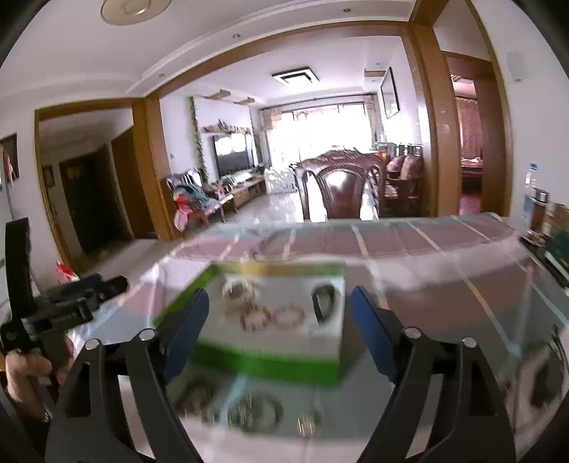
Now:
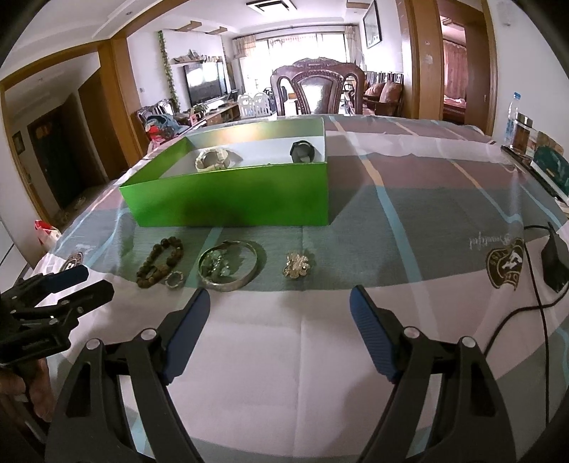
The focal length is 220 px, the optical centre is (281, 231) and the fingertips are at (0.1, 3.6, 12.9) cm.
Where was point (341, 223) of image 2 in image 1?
[348, 383]
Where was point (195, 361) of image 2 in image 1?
out of view
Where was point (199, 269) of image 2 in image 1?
[228, 416]
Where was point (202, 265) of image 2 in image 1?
[231, 413]
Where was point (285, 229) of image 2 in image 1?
[300, 387]
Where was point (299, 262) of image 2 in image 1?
[308, 425]
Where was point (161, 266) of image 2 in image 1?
[194, 403]
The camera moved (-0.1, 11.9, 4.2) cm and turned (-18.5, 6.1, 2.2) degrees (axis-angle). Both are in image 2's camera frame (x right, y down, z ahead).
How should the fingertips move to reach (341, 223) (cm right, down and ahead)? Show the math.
Same point in image 1: (348, 383)
Lens distortion: too large to triangulate
Depth by eye ≈ 23.4 cm
Right of the camera ≈ 6.5 cm
Down from the camera ≈ -1.0 cm
From the fingertips = (right, down, depth) - fingertips = (6.5, -1.0, 23.4) - (0.1, 3.6, 12.9) = (6.4, -4.6, 10.5) cm
Between the fingers? no
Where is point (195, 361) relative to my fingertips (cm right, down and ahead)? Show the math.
Same point in image 1: out of view, so can't triangulate
Depth by eye ≈ 13.7 cm
Right of the camera ≈ -6.6 cm
Down from the camera ≈ 9.9 cm
From the fingertips = (right, down, depth) - fingertips = (-6.6, 9.9, 13.7) - (0.1, 3.6, 12.9) = (-6.7, 6.3, 0.8) cm
Between the fingers? no
